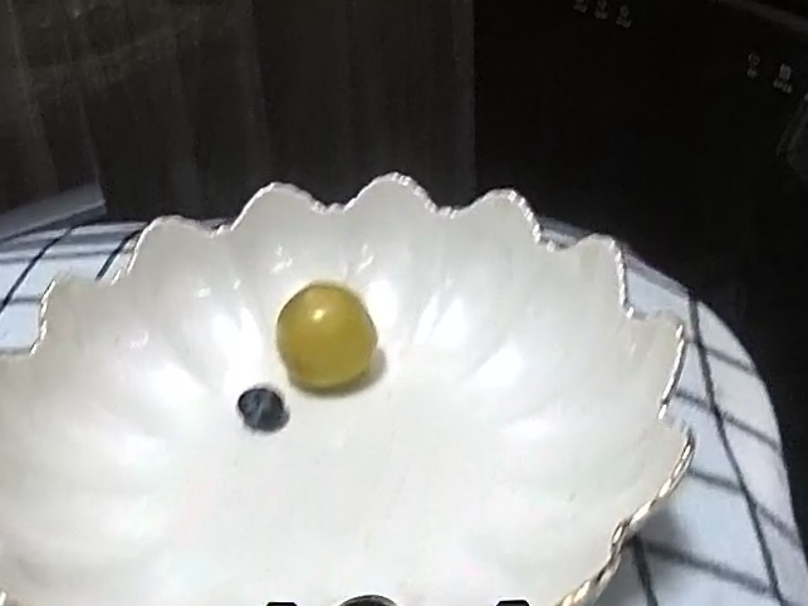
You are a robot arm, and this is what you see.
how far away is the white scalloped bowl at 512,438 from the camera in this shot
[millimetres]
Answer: 339 millimetres
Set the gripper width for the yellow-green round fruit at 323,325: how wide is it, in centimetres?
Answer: 4.5 centimetres
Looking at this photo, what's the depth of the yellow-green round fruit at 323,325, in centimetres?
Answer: 35.0 centimetres
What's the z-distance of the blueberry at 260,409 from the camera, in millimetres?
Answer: 347 millimetres
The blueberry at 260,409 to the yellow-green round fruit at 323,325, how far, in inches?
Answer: 1.9 inches
